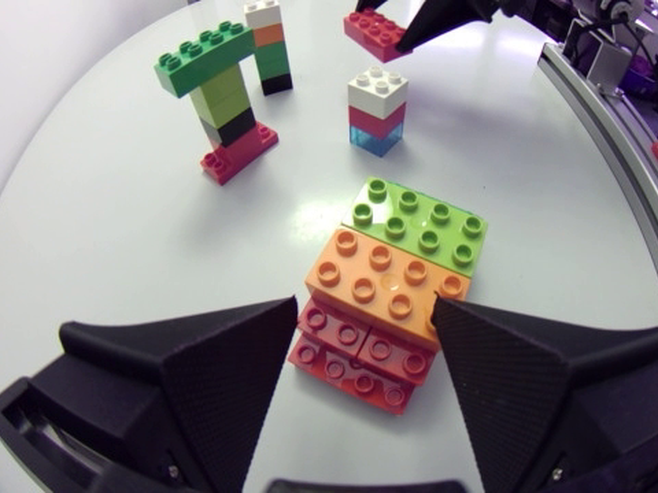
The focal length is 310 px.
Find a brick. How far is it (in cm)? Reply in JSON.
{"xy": [398, 214], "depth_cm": 14.0}
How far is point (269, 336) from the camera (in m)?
0.094
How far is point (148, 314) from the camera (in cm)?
16.8
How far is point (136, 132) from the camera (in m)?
0.270
